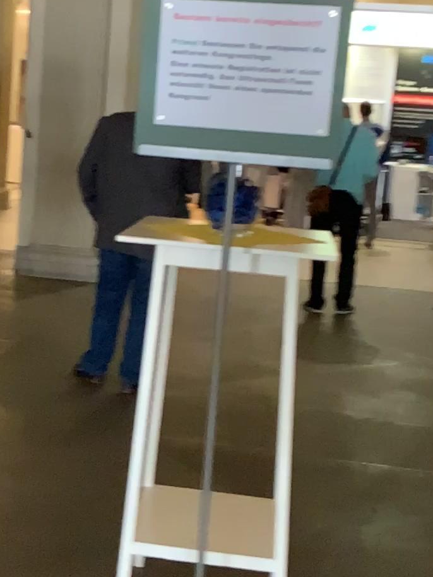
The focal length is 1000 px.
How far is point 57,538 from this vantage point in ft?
11.6

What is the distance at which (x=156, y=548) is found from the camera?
2852 mm

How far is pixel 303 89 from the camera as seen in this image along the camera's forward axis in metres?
2.37

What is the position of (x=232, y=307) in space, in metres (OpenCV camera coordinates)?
(0.04, 0.05, 2.51)

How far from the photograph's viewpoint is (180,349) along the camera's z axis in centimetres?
256

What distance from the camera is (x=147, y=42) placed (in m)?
2.39

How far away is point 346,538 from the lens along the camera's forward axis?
3.76 meters

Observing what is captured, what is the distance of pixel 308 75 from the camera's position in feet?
7.75

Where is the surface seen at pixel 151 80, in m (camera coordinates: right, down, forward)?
(-0.16, -0.50, 2.41)

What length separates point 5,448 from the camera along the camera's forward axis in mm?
4358

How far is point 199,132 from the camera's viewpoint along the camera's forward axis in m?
2.41
